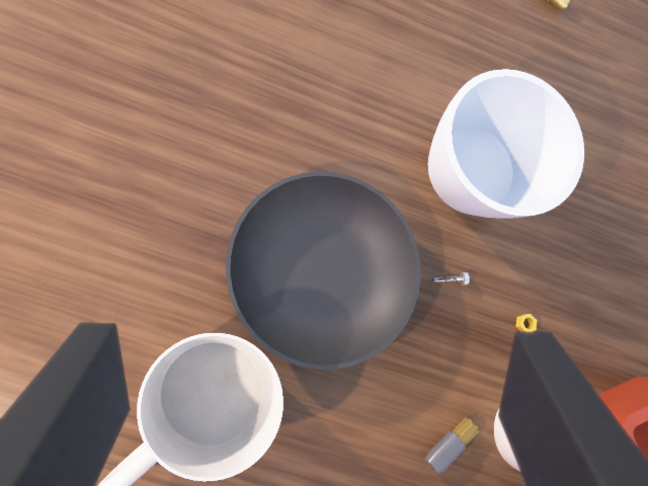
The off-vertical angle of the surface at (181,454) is 4 degrees.
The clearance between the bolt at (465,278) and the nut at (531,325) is 48 mm.
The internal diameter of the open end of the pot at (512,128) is 93 mm.
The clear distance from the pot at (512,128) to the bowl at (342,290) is 37 mm.
